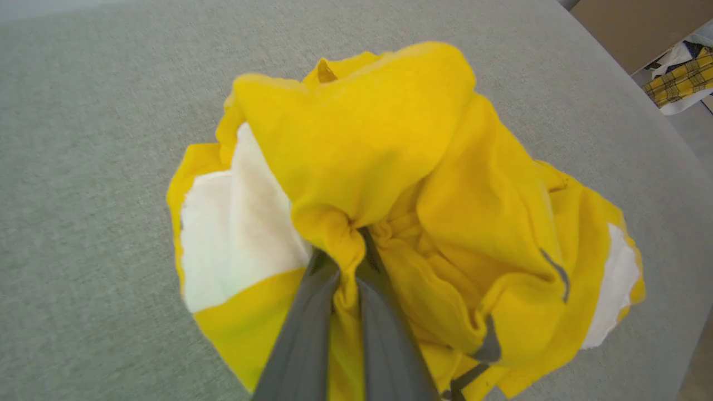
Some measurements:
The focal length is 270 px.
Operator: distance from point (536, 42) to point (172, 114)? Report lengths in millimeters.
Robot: 388
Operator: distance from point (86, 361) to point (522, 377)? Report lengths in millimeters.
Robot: 175
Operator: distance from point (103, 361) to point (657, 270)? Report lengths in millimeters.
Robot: 365
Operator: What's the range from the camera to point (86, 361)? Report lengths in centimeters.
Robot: 9.3
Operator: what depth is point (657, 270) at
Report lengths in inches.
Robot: 8.6
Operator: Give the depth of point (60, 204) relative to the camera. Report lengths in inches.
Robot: 4.4
